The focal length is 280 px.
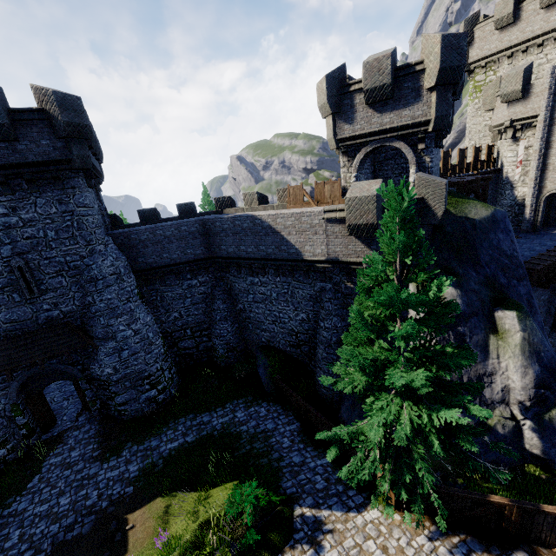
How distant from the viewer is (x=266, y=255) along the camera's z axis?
1619 centimetres

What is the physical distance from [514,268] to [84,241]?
72.8 feet

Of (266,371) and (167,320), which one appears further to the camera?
(167,320)

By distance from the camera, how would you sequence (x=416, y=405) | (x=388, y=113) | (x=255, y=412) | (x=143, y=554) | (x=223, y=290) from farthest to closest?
1. (x=223, y=290)
2. (x=255, y=412)
3. (x=388, y=113)
4. (x=143, y=554)
5. (x=416, y=405)

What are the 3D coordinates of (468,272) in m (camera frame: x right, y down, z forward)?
(8.85, -0.26, 12.91)

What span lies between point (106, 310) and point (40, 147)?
8.33 metres

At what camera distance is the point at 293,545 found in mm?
8250

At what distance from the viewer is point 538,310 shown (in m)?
14.5

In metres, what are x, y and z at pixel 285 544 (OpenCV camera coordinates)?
(0.22, 7.91, 8.26)

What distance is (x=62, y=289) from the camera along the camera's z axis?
14695 mm

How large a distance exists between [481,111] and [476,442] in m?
29.0

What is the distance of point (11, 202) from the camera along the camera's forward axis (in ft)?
42.6

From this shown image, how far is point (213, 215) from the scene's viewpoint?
703 inches

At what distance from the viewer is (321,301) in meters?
15.7

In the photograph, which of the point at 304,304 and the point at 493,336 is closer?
the point at 493,336

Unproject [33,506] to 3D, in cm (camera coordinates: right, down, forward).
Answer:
(-1078, 1009, 1226)

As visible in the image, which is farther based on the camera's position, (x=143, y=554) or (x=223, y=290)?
(x=223, y=290)

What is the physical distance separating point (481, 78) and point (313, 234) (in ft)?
85.6

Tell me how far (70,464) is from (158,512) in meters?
6.28

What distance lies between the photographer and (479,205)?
14305 mm

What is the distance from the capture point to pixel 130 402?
54.6 ft

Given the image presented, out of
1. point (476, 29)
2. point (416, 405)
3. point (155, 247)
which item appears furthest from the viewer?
point (476, 29)

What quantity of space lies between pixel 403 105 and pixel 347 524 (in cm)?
1752
